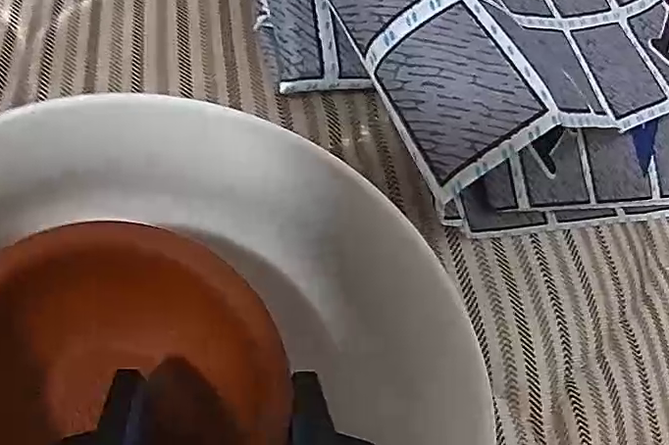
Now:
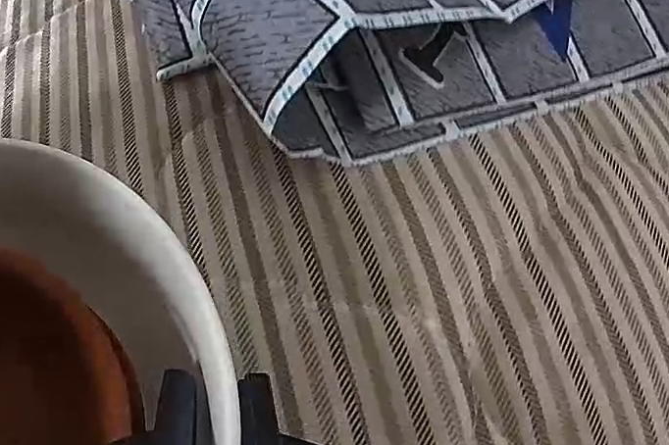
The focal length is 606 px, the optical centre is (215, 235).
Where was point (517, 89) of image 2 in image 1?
[606, 194]
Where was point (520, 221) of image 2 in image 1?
[596, 318]
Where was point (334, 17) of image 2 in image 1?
[542, 108]
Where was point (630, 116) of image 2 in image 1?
out of view
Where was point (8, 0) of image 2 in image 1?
out of view
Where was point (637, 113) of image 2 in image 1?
out of view
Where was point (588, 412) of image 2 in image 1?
out of view
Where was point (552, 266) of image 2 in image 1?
[617, 369]
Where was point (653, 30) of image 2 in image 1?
out of view
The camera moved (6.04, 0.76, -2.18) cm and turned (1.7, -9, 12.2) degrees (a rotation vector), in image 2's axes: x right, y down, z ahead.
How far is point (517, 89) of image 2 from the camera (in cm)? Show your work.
Same point in image 1: (606, 194)
Lens distortion: too large to triangulate
Depth by eye ≈ 18.7 cm
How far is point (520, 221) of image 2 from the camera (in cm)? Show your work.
Same point in image 1: (596, 318)
Lens distortion: too large to triangulate
Depth by eye ≈ 16.8 cm
